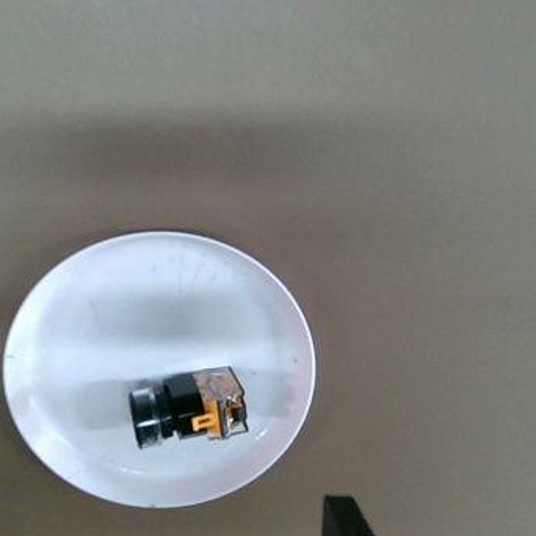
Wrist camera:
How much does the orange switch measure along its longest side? It's about 66 mm long.
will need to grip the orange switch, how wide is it About 39 mm, judging by the image.
